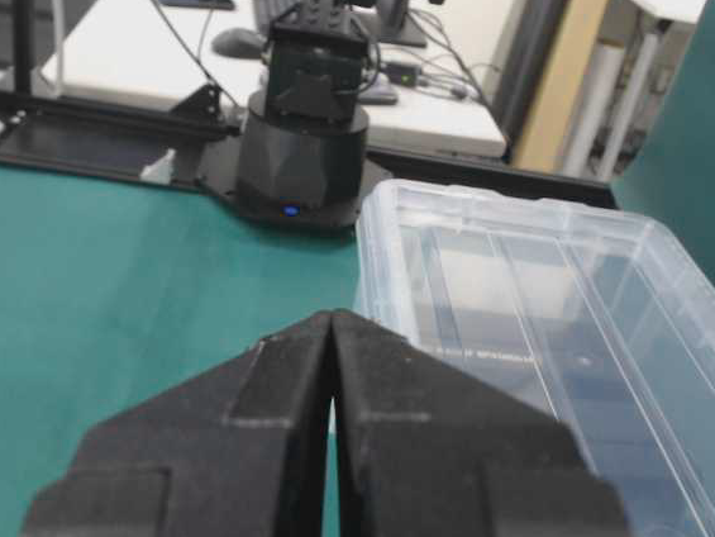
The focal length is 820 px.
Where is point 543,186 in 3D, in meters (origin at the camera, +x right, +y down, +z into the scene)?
(0.223, -0.098, 0.994)

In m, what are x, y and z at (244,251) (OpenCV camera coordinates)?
(-0.103, -0.016, 0.750)

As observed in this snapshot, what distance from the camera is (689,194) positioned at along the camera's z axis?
836 mm

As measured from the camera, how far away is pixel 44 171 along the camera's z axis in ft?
2.68

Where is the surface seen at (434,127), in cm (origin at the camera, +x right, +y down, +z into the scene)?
(10.7, -19.6, 114.9)

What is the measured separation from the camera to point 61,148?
872 mm

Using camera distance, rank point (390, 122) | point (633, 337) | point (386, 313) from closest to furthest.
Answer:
point (386, 313) → point (633, 337) → point (390, 122)

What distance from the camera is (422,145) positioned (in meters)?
1.14

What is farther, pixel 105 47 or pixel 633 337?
pixel 105 47

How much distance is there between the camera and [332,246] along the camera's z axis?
2.583ft

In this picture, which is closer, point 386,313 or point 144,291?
point 386,313

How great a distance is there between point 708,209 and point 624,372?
366mm

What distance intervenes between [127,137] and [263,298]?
346mm

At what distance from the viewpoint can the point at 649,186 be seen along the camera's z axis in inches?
36.61

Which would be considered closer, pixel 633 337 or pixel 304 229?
pixel 633 337

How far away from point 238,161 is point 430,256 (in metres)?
0.37

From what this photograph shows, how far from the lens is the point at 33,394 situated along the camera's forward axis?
0.54m

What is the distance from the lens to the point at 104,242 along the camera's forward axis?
72.2cm

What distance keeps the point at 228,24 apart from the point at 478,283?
100.8 cm

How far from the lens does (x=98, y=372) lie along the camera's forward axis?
570 millimetres

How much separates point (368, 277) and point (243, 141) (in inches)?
16.06

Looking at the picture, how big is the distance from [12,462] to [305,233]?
380 millimetres

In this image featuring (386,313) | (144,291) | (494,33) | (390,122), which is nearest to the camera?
(386,313)
